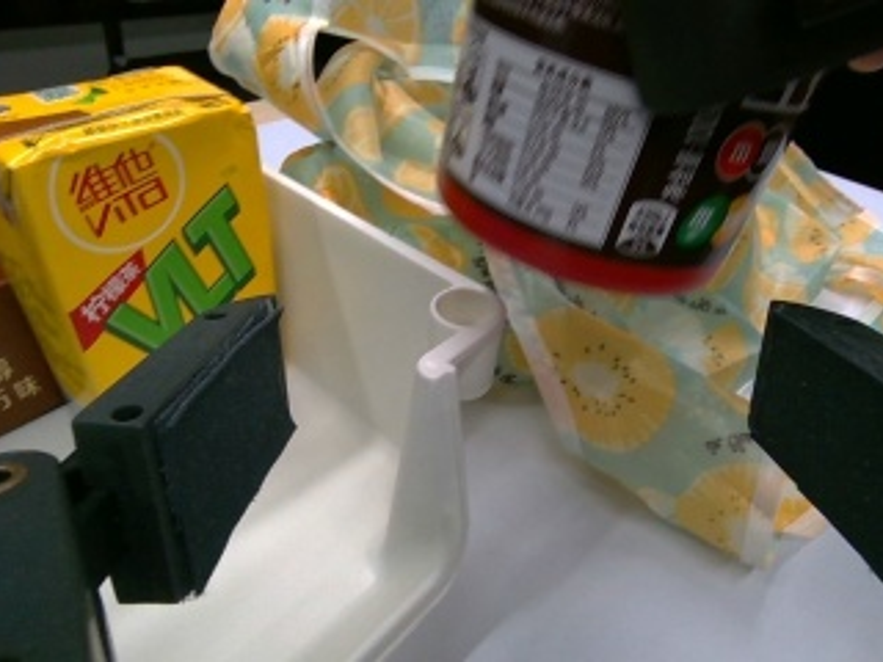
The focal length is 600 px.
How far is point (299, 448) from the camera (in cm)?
20.9
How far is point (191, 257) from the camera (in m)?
0.176
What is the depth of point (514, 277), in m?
0.188
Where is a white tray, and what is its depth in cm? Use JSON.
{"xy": [338, 564], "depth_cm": 17.8}
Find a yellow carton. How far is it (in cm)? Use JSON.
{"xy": [106, 164], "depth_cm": 14.5}
